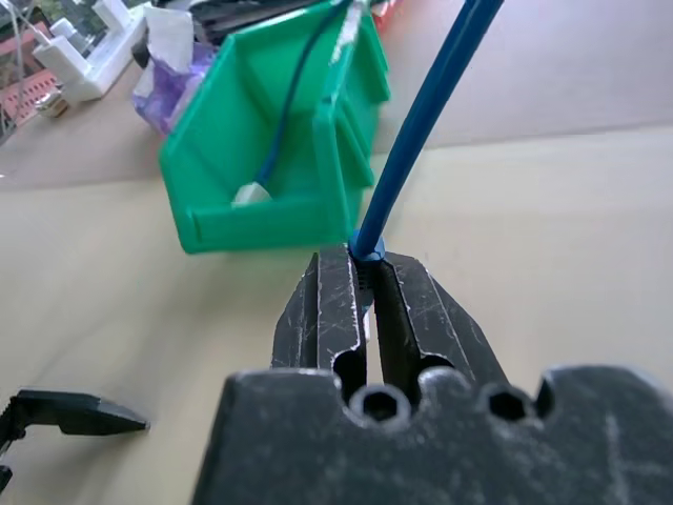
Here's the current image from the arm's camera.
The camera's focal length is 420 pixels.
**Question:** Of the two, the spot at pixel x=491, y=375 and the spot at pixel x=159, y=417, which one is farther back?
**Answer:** The spot at pixel x=159, y=417.

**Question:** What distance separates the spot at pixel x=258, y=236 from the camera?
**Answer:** 9.6 in.

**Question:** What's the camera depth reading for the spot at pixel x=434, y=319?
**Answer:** 2.7 in.

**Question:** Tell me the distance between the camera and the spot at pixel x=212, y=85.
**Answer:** 11.4 in.

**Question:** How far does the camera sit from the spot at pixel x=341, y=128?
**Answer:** 8.6 in.

